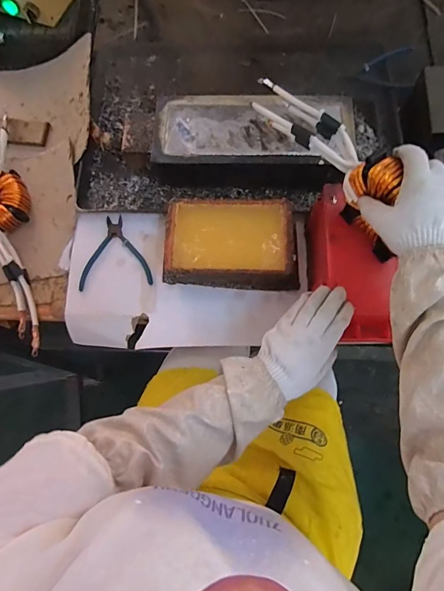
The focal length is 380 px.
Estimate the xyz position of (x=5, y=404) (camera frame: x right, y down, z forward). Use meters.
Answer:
(-0.616, 0.312, 1.102)

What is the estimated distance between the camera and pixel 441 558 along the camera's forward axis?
26.9 cm

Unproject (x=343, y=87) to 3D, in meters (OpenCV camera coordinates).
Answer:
(0.232, -0.397, 0.722)

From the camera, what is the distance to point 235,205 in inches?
24.82

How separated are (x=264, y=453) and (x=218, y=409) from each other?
0.17 meters

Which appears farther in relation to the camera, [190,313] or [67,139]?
[67,139]

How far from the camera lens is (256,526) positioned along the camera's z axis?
31.0 centimetres

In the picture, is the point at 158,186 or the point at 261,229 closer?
the point at 261,229

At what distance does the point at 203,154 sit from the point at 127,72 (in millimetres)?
333

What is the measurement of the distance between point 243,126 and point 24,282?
0.46 m

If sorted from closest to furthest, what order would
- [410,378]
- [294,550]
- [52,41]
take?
1. [294,550]
2. [410,378]
3. [52,41]

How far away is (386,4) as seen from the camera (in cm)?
85.0

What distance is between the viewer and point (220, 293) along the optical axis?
650 mm

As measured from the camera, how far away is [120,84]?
2.617 ft

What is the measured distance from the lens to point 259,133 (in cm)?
64.8

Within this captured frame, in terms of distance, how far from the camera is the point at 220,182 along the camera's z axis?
708 millimetres

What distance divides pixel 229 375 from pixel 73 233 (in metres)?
0.42

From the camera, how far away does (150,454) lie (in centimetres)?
38.6

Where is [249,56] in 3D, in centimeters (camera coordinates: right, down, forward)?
(6.0, -50.1, 79.6)

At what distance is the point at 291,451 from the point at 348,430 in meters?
0.80

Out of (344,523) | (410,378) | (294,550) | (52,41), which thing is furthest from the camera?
(52,41)

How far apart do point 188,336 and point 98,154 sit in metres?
0.40

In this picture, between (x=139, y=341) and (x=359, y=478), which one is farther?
(x=359, y=478)
